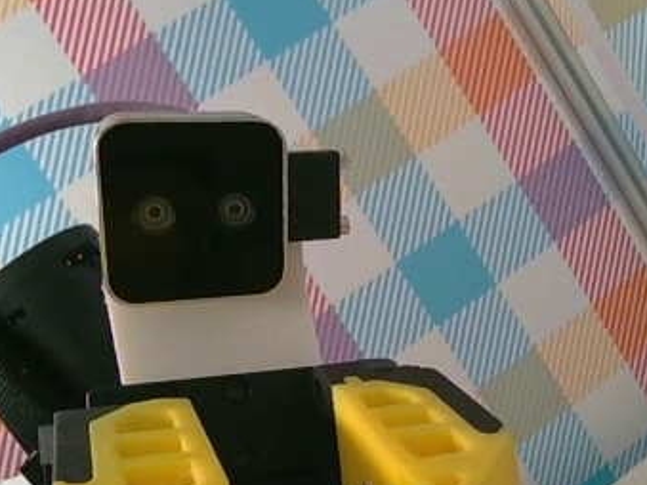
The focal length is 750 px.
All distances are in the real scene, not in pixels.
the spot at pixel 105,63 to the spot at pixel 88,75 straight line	22 millimeters
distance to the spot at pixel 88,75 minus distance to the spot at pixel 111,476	682 millimeters
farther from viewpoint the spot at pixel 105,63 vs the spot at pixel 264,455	the spot at pixel 105,63
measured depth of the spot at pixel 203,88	819 millimeters
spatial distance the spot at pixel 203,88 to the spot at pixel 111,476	734 millimeters
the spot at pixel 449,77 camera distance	862 millimeters
